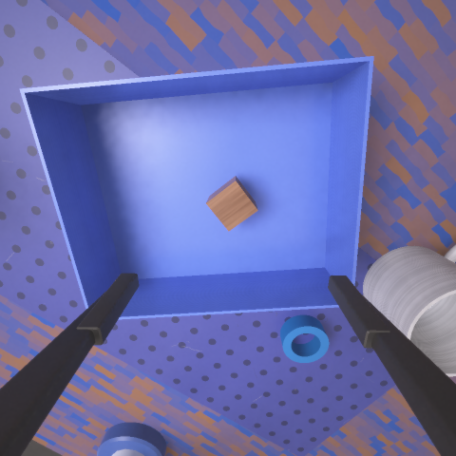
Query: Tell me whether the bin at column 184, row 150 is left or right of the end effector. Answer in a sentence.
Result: Horizontally, the bin at column 184, row 150 is offset from the gripper to the left.
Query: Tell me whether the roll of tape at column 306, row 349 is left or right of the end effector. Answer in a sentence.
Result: Horizontally, the roll of tape at column 306, row 349 is offset from the gripper to the right.
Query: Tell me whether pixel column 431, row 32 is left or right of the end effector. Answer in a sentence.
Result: Horizontally, pixel column 431, row 32 is offset from the gripper to the right.
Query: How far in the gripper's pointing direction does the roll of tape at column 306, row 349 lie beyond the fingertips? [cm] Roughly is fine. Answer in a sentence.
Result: Along the tool axis, the roll of tape at column 306, row 349 sits beyond the tool tip by 13 centimetres.
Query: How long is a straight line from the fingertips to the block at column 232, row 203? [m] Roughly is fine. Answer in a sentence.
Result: The block at column 232, row 203 sits 0.10 metres from the gripper's fingertips.
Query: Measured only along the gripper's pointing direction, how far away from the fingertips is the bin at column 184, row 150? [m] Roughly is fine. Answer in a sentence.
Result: The along-axis distance from the fingertips to the bin at column 184, row 150 works out to 0.14 metres.
